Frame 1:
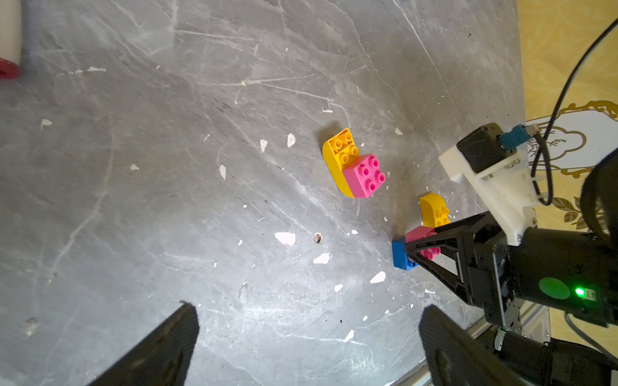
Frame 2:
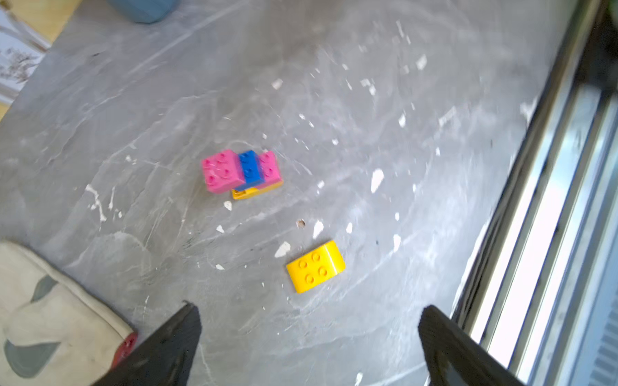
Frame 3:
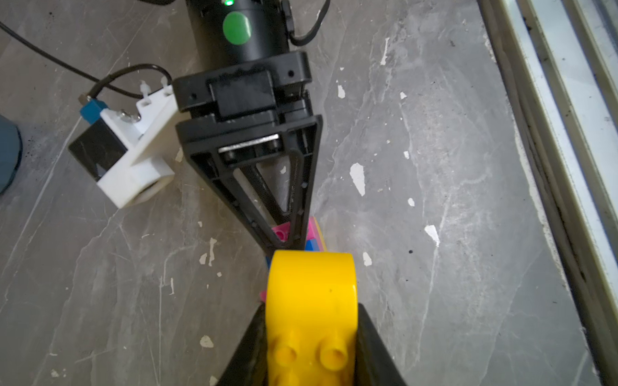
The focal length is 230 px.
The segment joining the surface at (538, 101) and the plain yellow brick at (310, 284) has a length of 8.9 inches.
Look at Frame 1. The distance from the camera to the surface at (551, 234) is 7.4 inches.
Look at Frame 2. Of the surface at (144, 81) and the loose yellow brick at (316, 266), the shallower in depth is the loose yellow brick at (316, 266).
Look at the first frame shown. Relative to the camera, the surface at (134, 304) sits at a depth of 6.3 inches.
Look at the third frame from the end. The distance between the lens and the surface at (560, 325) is 23.9 inches.
